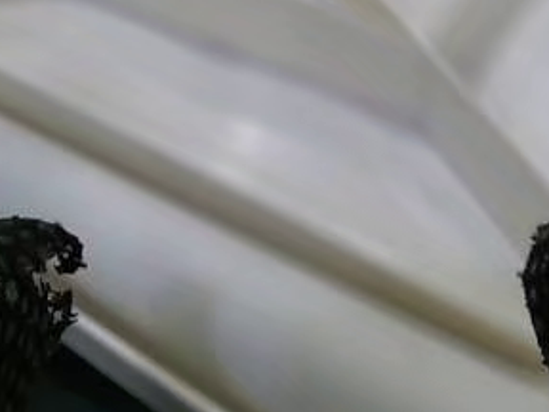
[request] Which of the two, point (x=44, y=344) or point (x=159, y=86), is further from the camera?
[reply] Point (x=159, y=86)
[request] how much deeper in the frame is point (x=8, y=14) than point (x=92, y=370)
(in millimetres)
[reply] 74 mm
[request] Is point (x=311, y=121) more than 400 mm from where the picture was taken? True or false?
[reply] False
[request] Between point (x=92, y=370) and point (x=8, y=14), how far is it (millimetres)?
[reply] 137 mm
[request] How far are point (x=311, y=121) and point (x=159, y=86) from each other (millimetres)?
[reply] 49 mm
